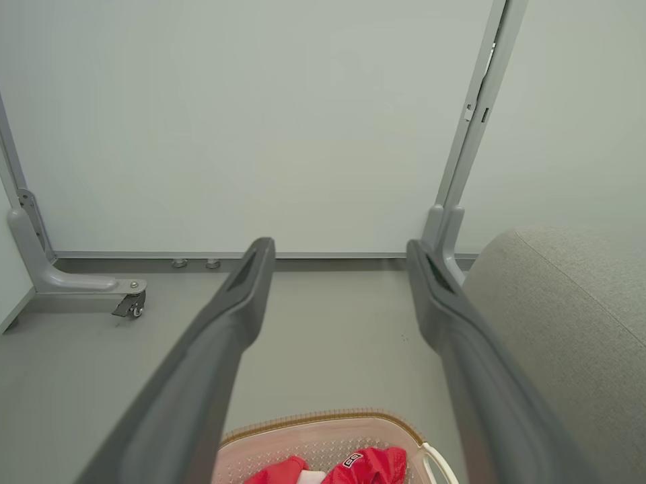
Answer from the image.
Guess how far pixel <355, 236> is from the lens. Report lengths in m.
0.896 meters
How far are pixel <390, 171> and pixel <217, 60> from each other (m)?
0.451 meters
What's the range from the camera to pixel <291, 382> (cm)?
65.5 centimeters
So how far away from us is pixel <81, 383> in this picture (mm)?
605 millimeters
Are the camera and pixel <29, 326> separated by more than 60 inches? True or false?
false
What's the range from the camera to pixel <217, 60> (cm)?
62.2 centimeters
